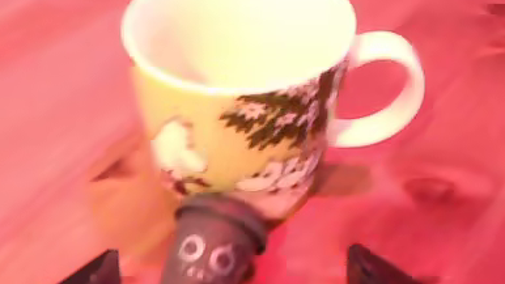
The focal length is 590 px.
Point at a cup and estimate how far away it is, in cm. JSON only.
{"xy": [242, 45], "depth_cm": 25.9}
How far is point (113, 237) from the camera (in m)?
0.246
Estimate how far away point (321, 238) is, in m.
0.240
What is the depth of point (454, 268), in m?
0.227
